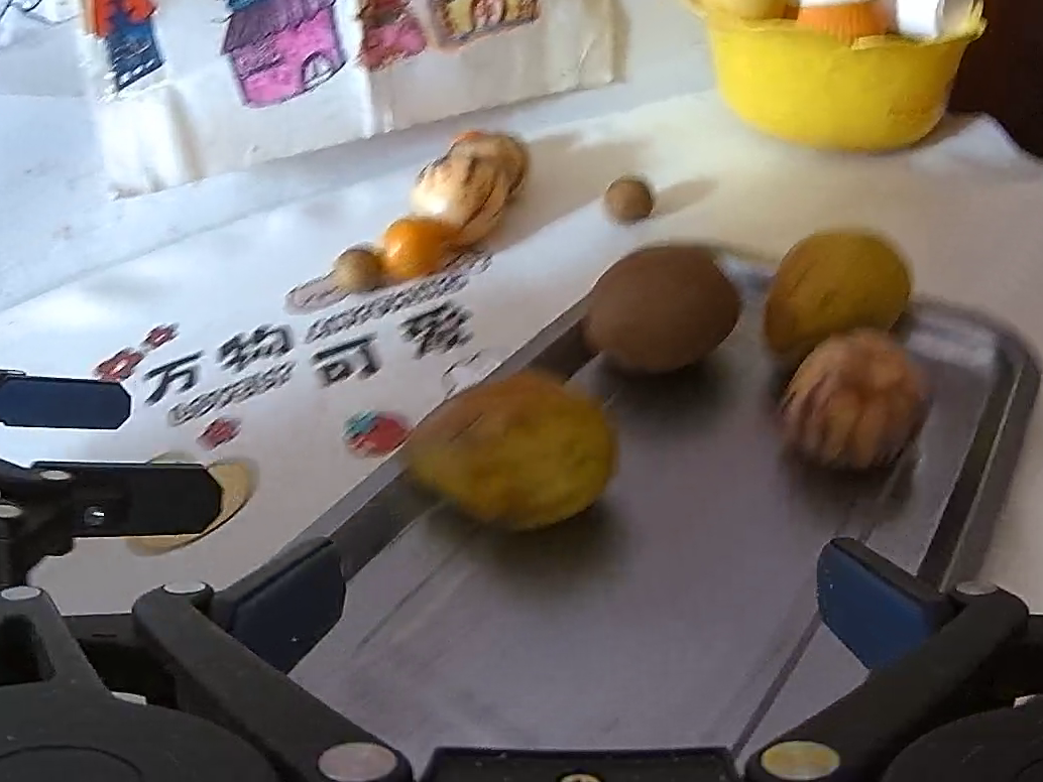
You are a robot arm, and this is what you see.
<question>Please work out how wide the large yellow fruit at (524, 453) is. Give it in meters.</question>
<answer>0.060</answer>
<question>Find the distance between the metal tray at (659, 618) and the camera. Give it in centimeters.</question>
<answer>23.2</answer>
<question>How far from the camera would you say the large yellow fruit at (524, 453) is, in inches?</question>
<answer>9.3</answer>
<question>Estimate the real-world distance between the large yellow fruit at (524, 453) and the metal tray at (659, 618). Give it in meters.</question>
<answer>0.068</answer>
